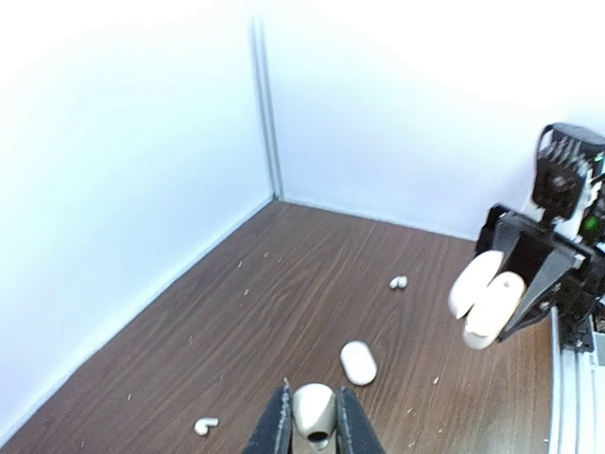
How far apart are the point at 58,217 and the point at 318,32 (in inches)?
25.34

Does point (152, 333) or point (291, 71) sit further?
point (291, 71)

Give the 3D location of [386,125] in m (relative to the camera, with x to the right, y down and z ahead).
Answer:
(0.169, -0.249, 0.671)

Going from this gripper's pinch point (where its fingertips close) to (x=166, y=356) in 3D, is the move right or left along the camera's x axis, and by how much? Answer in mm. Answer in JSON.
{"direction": "left", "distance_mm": 235}

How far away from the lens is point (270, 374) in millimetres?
427

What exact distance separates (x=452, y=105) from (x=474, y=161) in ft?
0.420

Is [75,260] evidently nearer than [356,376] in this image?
No

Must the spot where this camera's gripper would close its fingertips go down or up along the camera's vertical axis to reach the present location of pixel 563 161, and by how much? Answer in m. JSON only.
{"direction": "up", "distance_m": 0.099}

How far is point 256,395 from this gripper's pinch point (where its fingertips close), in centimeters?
35.5

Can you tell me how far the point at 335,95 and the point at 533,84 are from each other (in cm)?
43.9

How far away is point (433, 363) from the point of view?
1.354 ft

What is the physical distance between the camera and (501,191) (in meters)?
0.605

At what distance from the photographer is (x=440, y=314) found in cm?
48.8

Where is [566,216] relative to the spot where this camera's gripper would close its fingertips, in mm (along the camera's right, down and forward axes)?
(177, -67, 79)

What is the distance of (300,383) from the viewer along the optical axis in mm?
411

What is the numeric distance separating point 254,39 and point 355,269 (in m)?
0.604

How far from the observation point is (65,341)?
42.2 centimetres

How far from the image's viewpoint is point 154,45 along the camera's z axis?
0.474 metres

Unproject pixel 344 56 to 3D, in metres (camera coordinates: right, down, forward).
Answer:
(0.075, -0.402, 0.630)

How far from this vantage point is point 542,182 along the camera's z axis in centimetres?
17.2

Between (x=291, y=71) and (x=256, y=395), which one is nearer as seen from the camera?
(x=256, y=395)

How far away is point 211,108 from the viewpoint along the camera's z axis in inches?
25.31

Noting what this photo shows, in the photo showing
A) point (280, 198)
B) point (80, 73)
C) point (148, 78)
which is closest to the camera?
point (80, 73)

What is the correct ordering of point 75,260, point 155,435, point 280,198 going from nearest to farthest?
point 155,435
point 75,260
point 280,198

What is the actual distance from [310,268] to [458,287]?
1.474 ft

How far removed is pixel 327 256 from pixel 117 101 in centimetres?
49.7

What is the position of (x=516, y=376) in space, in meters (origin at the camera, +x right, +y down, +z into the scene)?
(0.299, 0.203, 0.366)
